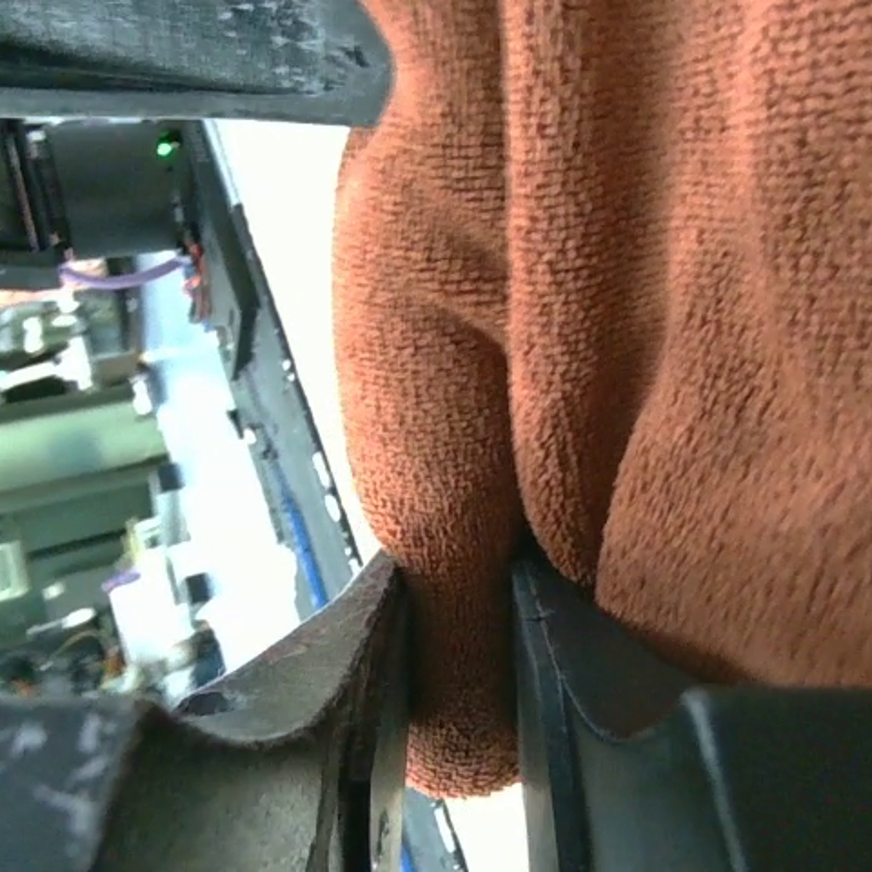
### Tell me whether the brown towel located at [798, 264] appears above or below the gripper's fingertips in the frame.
above

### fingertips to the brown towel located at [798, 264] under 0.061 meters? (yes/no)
no

